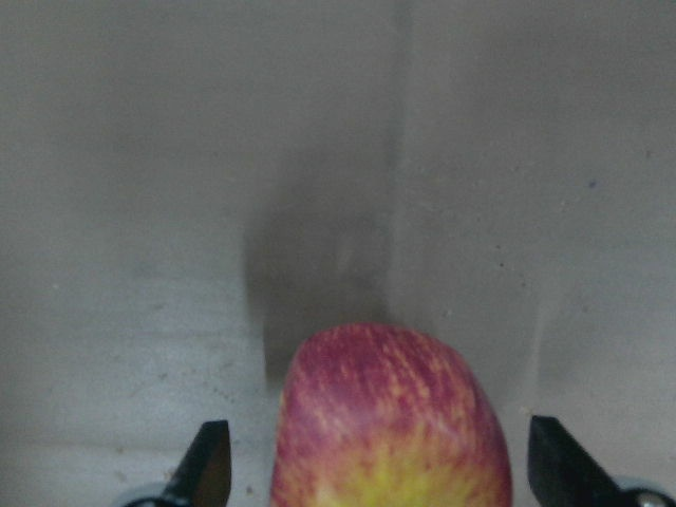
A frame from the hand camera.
Operator: In this picture, how far from the camera is the spot at pixel (114,144)? No need to be exact. Write numbers in words.
Robot: Fifteen centimetres
Operator: Has the spot at pixel (123,109) got more than 20 centimetres of space between it and the camera?
Robot: No
Operator: Quick check: how far is the spot at pixel (630,185) from the spot at pixel (236,139)? No need to be exact. Write numbers in words.
Robot: Twelve centimetres
Operator: What distance separates the spot at pixel (236,139) from the camera? No need to be exact. Write numbers in words.
Robot: Fifteen centimetres
